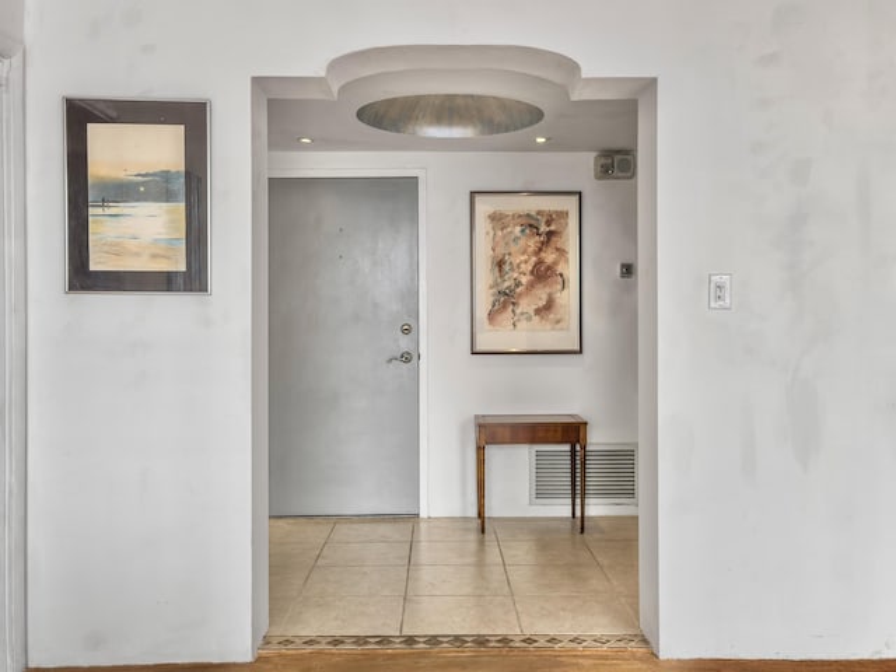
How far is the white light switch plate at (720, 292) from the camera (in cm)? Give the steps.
Opposite edges: (720, 273), (720, 310)
True span: about 12.6 cm
Span in the image = 310 - 273 = 37 px
Focal length: about 730 px
Distance from the camera = focal length * true span / span in the image = 730 * 12.6 / 37 = 248.6 cm
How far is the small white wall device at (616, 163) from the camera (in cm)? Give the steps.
Opposite edges: (593, 165), (635, 165)
True span: about 25.1 cm
Span in the image = 635 - 593 = 42 px
Distance from the camera = focal length * true span / span in the image = 730 * 25.1 / 42 = 436.3 cm
